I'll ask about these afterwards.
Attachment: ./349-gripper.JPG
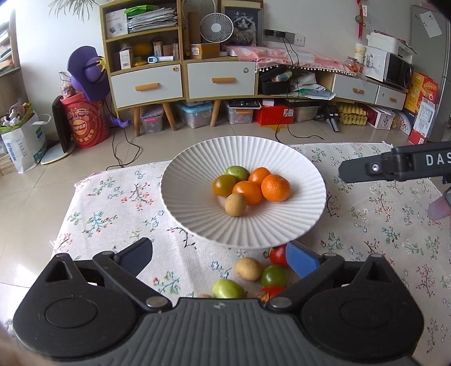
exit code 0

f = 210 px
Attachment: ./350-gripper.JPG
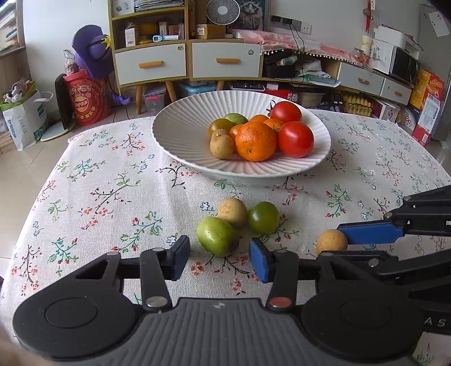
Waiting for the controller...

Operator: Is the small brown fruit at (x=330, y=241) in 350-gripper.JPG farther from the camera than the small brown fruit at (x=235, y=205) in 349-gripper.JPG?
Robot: no
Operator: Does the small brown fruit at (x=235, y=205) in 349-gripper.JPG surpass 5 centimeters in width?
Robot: no
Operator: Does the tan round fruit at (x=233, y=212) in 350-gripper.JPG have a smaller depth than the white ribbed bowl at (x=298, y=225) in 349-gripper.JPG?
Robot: yes
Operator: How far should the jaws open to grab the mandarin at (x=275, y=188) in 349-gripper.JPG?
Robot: about 3.6 centimeters
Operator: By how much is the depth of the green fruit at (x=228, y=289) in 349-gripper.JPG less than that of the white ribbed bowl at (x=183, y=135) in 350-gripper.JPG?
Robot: 5.9 centimeters
